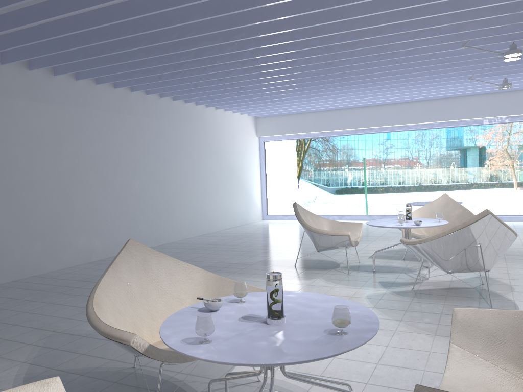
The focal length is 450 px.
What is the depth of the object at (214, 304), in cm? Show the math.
Edges: (203, 304), (223, 300)
Actual size ≈ 8.1 cm
Apparent size = sqrt((223 - 203)^2 + (304 - 300)^2) = 20 px
Distance from the camera = focal length * actual size / apparent size = 450 * 8.1 / 20 = 182.2 cm
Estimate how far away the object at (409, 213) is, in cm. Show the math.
Edges: (409, 203), (409, 221)
Actual size ≈ 18.4 cm
Apparent size = 221 - 203 = 18 px
Distance from the camera = focal length * actual size / apparent size = 450 * 18.4 / 18 = 460.0 cm
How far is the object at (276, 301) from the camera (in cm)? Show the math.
Edges: (275, 271), (276, 324)
Actual size ≈ 19.9 cm
Apparent size = sqrt((276 - 275)^2 + (324 - 271)^2) = 53 px
Distance from the camera = focal length * actual size / apparent size = 450 * 19.9 / 53 = 169.0 cm
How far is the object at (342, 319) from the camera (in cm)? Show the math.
Edges: (341, 304), (341, 335)
Actual size ≈ 10.4 cm
Apparent size = 335 - 304 = 31 px
Distance from the camera = focal length * actual size / apparent size = 450 * 10.4 / 31 = 151.0 cm
